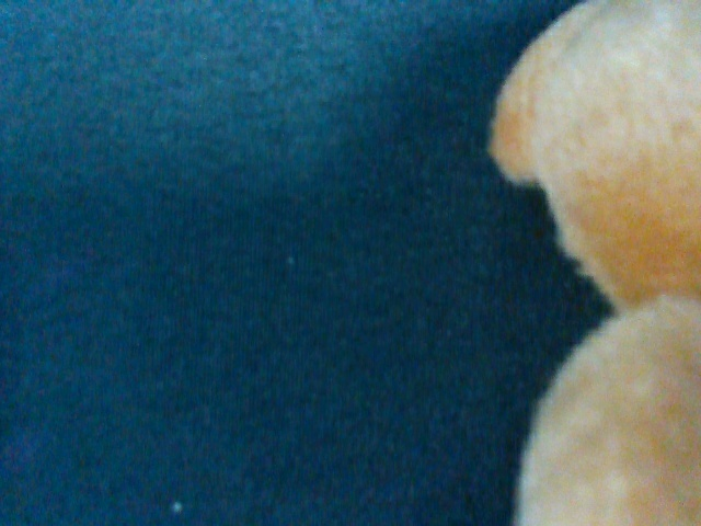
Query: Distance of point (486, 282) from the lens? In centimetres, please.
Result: approx. 9.0 cm
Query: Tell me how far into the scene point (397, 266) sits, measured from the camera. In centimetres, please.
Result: approx. 9.0 cm
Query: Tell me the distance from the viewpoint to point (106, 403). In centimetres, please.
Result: approx. 9.1 cm
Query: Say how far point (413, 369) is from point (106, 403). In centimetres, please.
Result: approx. 4.2 cm
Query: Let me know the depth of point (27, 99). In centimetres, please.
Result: approx. 9.1 cm
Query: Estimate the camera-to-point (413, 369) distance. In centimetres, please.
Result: approx. 9.0 cm
